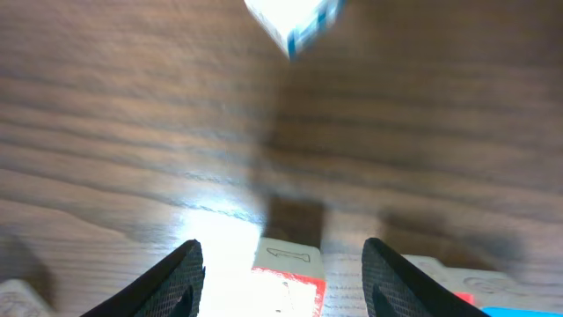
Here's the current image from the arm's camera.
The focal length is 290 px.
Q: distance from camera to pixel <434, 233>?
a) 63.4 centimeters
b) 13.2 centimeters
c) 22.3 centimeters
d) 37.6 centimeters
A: b
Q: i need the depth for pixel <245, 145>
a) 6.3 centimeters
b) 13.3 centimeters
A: b
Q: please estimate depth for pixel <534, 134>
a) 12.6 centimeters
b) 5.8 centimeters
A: a
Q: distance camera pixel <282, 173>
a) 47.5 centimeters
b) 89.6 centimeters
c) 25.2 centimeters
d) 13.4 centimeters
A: d
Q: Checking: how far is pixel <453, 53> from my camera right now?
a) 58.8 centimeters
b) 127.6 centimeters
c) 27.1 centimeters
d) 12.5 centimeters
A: d
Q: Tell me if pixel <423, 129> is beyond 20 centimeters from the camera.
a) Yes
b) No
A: b
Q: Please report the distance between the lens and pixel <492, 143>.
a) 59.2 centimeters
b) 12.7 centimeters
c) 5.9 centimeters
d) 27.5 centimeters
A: b
